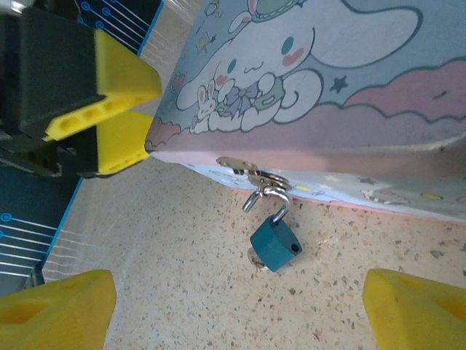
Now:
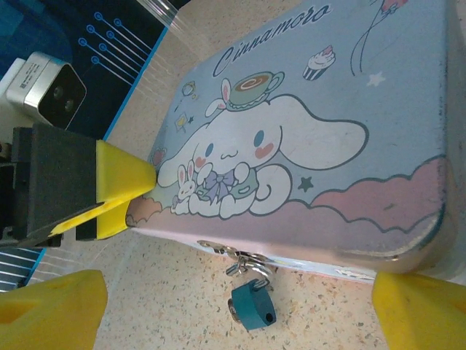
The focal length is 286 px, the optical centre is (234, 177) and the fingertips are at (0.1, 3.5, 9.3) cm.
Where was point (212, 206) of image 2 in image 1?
[233, 121]
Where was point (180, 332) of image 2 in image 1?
[202, 283]
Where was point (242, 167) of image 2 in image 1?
[267, 77]
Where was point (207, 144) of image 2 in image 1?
[230, 61]
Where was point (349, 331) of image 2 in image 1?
[385, 251]
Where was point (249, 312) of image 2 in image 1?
[272, 248]
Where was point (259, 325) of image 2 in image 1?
[285, 260]
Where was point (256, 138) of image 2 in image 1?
[284, 45]
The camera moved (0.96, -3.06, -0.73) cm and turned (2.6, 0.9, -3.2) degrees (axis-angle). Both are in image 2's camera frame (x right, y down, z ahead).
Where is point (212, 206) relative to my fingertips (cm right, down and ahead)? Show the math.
In image 1: (233, 121)
Lens distortion: small
Without the rotation = (233, 121) rotated by (-2.6, -0.9, 3.2) degrees = (231, 134)
Shift in y = 134 - 206 = -72 px
Pixels from centre = 134 - 177 = -43 px
Depth = (focal length * move down - pixels from centre * move ahead) / shift = (286 * (-3.06) - (-43) * (-0.73)) / (-72) = (-875.16 - 31.39) / (-72) = -906.55 / (-72) = 12.6 cm
Right of the camera = (x - centre x) * depth / focal length = (212 - 234) * 12.6 / 286 = -1.0 cm
Down from the camera = (y - centre y) * depth / focal length = (206 - 177) * 12.6 / 286 = 1.3 cm
From the fingertips = (right, down, depth) - fingertips = (-1.0, 1.3, 12.6) - (0.1, 3.5, 9.3) = (-1.1, -2.2, 3.3) cm
Between the fingers? no
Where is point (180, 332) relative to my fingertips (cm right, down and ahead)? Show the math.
In image 1: (202, 283)
Lens distortion: small
Without the rotation = (202, 283) rotated by (-2.6, -0.9, 3.2) degrees = (190, 296)
Shift in y = 296 - 332 = -36 px
Pixels from centre = 296 - 177 = 119 px
Depth = (focal length * move down - pixels from centre * move ahead) / shift = (286 * (-3.06) - 119 * (-0.73)) / (-36) = (-875.16 - (-86.87)) / (-36) = -788.29 / (-36) = 21.9 cm
Right of the camera = (x - centre x) * depth / focal length = (180 - 234) * 21.9 / 286 = -4.1 cm
Down from the camera = (y - centre y) * depth / focal length = (332 - 177) * 21.9 / 286 = 11.9 cm
From the fingertips = (right, down, depth) - fingertips = (-4.1, 11.9, 21.9) - (0.1, 3.5, 9.3) = (-4.2, 8.4, 12.6) cm
Between the fingers? no
